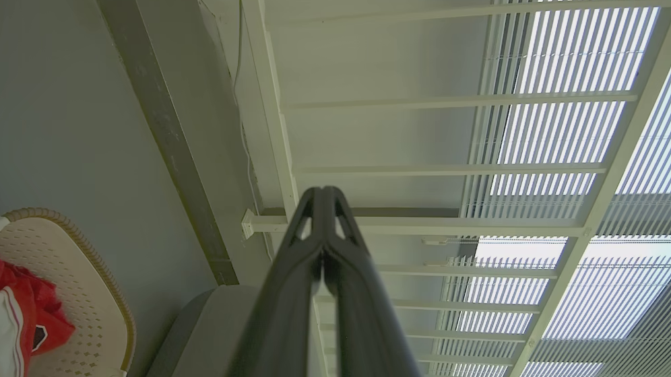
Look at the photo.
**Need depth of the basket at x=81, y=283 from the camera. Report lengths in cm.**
Approximately 40.7 centimetres.

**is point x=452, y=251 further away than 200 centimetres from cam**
Nope.

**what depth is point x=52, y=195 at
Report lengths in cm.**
It's 45.4 centimetres away.

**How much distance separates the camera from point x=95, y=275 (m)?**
Close to 0.401 metres.

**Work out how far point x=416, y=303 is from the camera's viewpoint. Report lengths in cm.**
I'd say 123.7 centimetres.

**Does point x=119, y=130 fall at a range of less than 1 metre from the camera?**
Yep.

